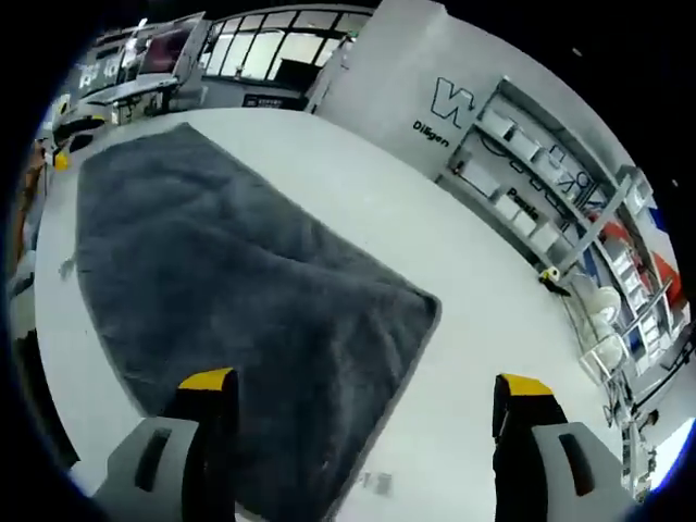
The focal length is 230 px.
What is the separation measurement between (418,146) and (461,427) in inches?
104.32

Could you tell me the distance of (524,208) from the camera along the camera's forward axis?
6.575ft

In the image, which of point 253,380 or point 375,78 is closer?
point 253,380

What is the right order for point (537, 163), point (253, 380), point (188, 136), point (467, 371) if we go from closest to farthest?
point (253, 380) < point (467, 371) < point (188, 136) < point (537, 163)

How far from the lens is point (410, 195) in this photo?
627 mm

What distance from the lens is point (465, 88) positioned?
5.528 ft

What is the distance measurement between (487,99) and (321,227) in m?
2.61

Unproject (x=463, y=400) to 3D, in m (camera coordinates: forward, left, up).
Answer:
(0.223, -0.125, -0.155)

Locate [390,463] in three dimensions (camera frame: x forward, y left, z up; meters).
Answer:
(0.146, -0.027, -0.167)

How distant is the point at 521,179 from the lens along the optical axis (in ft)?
6.20

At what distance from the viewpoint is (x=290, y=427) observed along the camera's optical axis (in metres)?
0.14

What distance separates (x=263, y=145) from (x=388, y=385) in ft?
1.84

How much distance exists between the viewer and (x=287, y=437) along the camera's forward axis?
0.13m

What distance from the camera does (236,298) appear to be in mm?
187

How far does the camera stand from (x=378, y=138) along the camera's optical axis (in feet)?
7.58

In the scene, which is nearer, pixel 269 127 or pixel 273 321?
pixel 273 321

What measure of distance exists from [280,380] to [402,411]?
119 millimetres

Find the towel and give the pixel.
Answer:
[238, 294]
